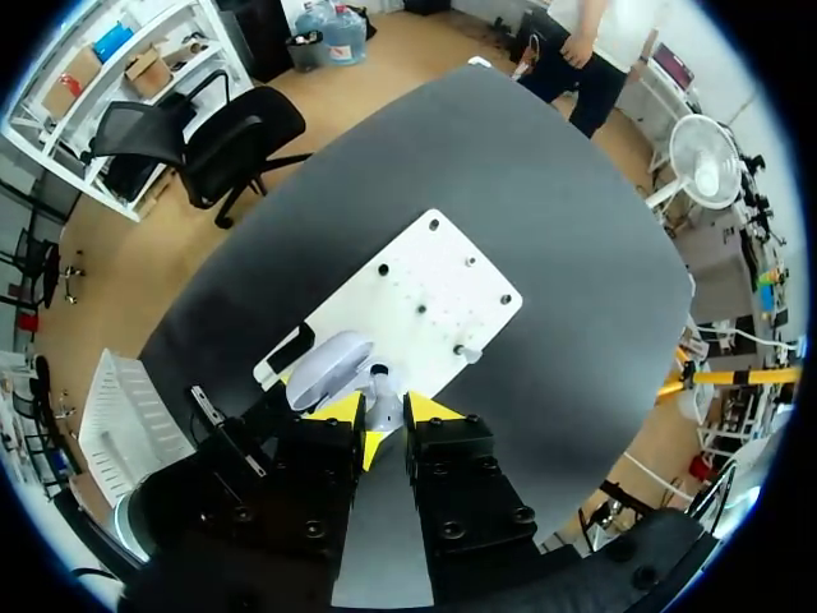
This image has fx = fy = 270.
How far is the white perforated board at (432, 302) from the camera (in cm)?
31.2
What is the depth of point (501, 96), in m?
0.363
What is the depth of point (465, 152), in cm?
33.8
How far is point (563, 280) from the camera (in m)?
0.308
